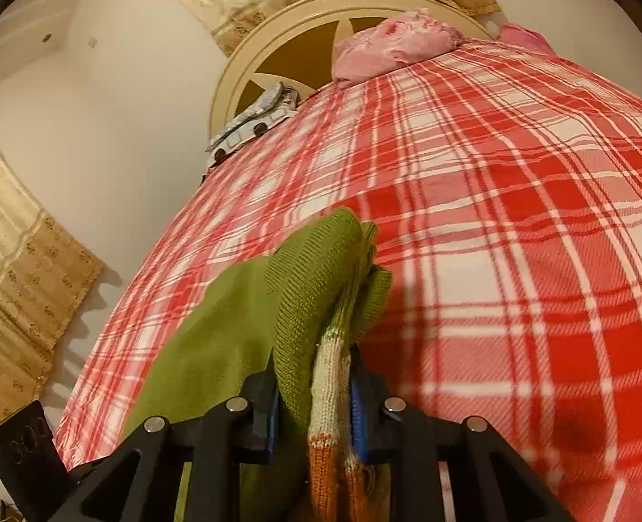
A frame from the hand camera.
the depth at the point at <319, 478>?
Somewhere near 6.6 centimeters.
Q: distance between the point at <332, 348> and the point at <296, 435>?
About 3.3 centimeters.
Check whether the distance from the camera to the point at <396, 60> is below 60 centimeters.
no
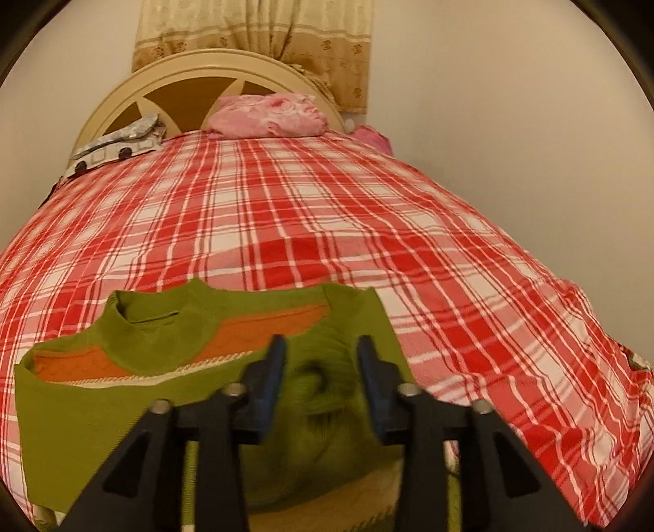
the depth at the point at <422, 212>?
Somewhere near 46.2 centimeters.
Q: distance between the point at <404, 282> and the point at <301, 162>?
About 51.6 centimeters.
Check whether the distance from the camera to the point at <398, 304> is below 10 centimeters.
no
